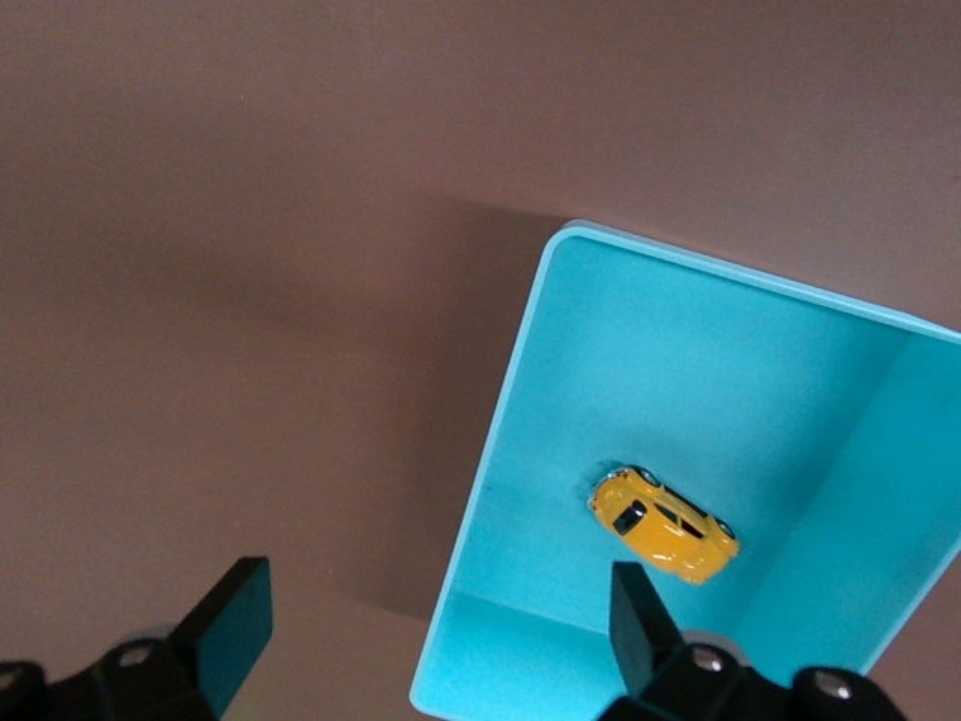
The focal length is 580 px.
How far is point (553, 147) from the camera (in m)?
0.330
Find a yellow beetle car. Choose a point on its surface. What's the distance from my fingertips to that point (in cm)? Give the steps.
Where the fingertips would meet: pixel (445, 574), depth ≈ 16.4 cm
Yellow beetle car: pixel (662, 524), depth ≈ 37.6 cm
Forward = object depth - fingertip depth = 37.6 - 16.4 = 21.2 cm
Right of the fingertips ≈ 12.7 cm
Down from the fingertips ≈ 4.6 cm
Straight-line distance = √(forward² + right² + down²) = √(21.2² + 12.7² + 4.6²) = 25.1 cm
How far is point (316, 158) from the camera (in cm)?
34.6
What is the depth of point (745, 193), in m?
0.328
